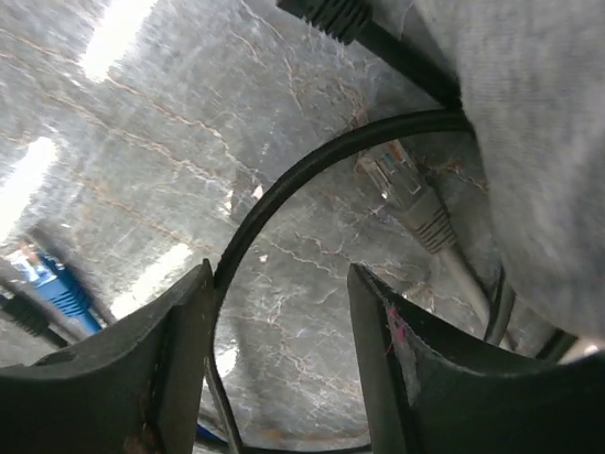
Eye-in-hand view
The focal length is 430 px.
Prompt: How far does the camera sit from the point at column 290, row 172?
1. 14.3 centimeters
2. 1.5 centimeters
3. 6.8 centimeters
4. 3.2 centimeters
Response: 1

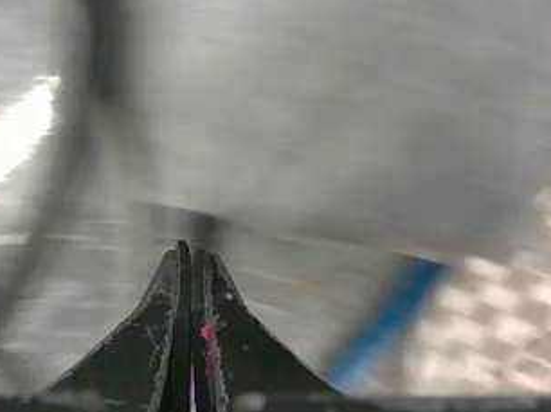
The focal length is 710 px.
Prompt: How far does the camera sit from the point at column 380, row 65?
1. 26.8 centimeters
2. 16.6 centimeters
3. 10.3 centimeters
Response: 2

